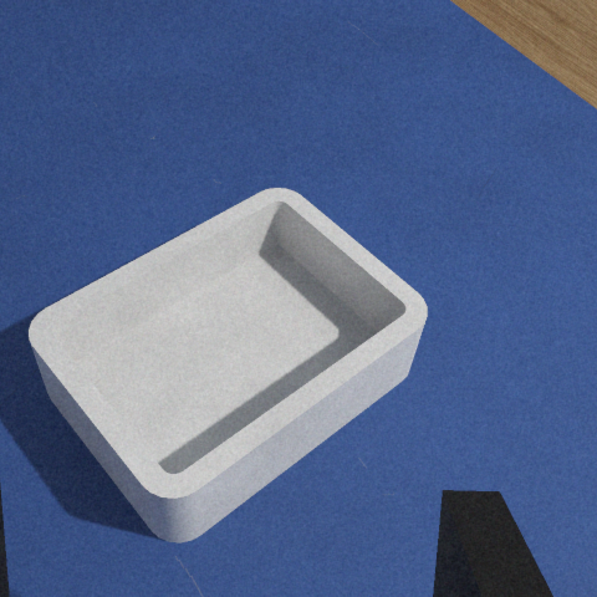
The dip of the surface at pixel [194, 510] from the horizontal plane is 90 deg.
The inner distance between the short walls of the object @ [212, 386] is 10.1 cm.
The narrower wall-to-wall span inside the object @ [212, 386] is 7.0 cm.
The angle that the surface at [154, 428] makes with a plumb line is 90 deg.
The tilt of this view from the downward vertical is 39 deg.
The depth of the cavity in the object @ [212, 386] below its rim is 2.6 cm.
